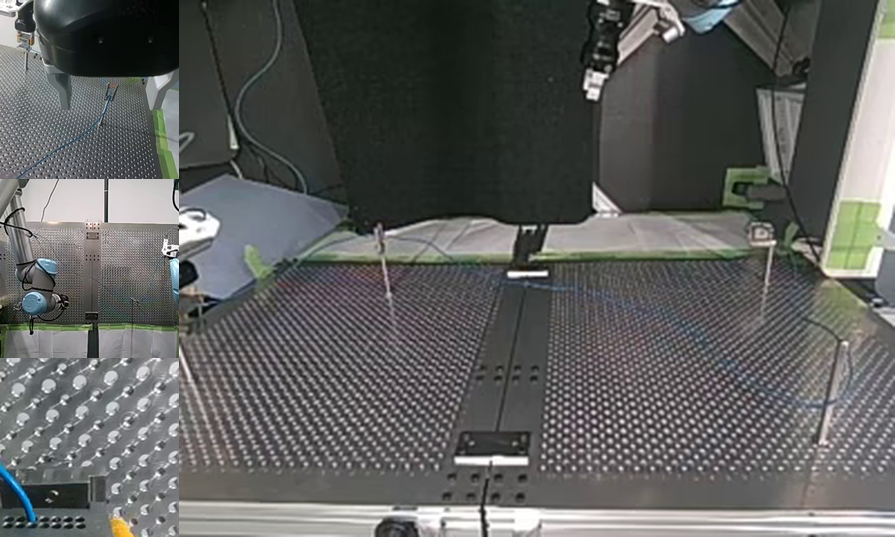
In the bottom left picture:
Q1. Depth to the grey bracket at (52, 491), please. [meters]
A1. 0.147 m from the camera.

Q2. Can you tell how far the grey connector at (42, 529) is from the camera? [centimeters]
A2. It's roughly 11.6 cm from the lens.

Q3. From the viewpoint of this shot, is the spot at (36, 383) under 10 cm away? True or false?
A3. false

